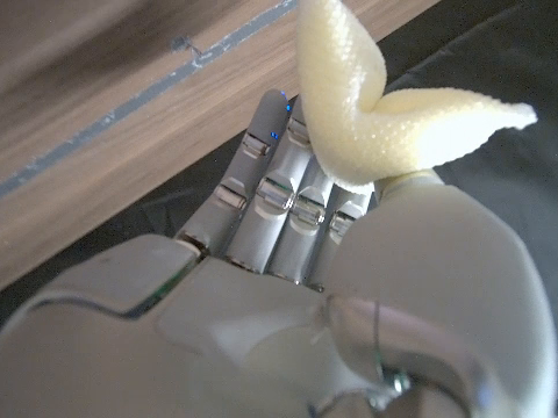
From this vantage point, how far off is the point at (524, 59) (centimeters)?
about 43.3 centimeters

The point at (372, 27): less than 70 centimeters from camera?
yep

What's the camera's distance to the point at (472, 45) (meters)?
about 0.435 meters

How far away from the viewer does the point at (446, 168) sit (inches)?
about 18.0 inches

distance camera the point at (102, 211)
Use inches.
about 16.6 inches

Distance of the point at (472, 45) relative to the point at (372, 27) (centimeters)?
about 21.7 centimeters

